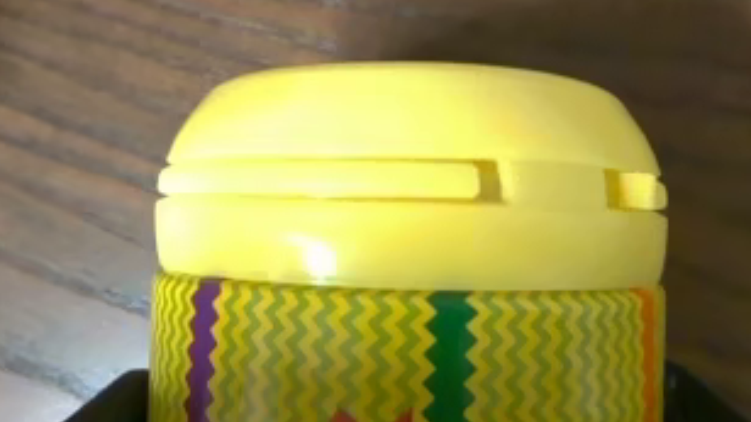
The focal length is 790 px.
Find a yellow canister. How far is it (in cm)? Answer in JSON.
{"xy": [408, 342], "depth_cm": 6.2}
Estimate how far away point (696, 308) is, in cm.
11.4
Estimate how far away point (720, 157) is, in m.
0.12
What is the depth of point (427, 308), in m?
0.06
